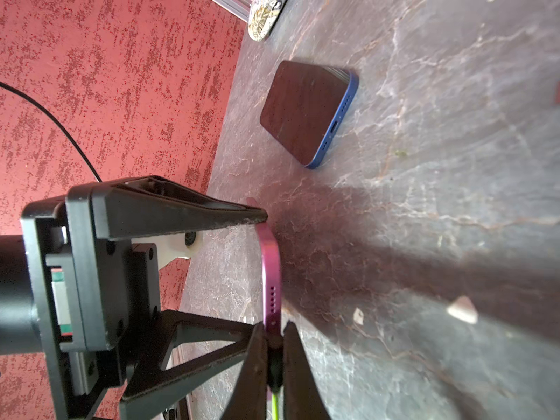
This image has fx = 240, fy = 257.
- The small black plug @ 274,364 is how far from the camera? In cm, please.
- 8.3 cm
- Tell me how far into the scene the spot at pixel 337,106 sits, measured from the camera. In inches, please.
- 6.6 in
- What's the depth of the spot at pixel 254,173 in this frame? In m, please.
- 0.298 m
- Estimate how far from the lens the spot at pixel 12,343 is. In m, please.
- 0.103 m
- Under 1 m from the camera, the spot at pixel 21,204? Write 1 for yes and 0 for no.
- 1
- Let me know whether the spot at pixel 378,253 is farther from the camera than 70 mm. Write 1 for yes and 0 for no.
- 1
